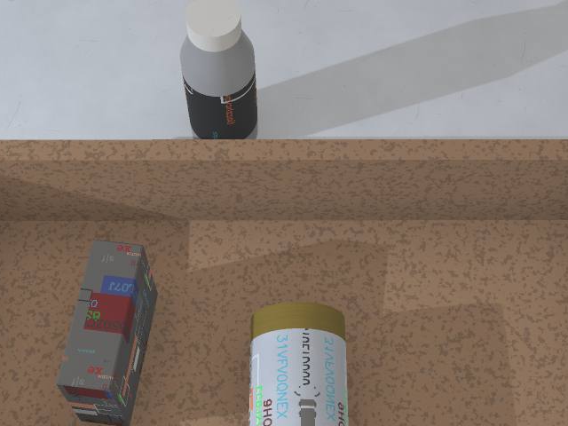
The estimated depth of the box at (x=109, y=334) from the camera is 19.3 inches.
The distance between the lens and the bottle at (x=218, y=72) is 21.4 inches.
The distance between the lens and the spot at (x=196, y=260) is 22.9 inches.
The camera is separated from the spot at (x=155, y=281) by 22.7 inches.
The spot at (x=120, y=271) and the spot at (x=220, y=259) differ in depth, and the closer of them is the spot at (x=120, y=271).
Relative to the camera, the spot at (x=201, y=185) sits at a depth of 21.9 inches.
